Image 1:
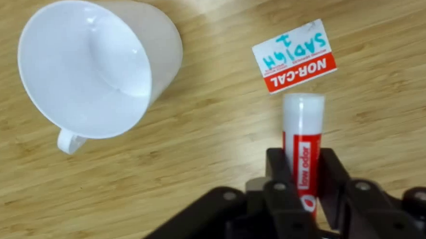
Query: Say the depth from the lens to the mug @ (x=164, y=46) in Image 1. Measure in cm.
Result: Roughly 21.5 cm
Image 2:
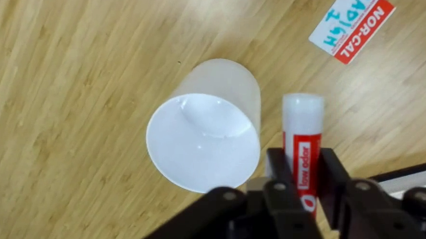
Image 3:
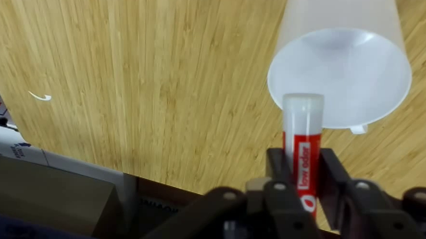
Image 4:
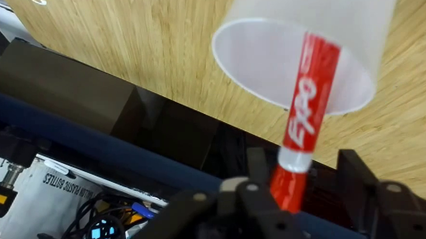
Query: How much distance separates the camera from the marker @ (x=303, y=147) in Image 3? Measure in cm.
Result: Roughly 15.3 cm
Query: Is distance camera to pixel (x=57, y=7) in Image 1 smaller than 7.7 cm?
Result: No
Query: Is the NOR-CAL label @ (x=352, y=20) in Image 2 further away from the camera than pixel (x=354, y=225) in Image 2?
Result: Yes
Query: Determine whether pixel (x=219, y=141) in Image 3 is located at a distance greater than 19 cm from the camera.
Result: Yes
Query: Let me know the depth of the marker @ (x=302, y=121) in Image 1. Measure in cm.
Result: Roughly 15.4 cm
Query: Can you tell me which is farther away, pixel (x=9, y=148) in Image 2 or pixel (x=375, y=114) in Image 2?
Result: Pixel (x=9, y=148) in Image 2
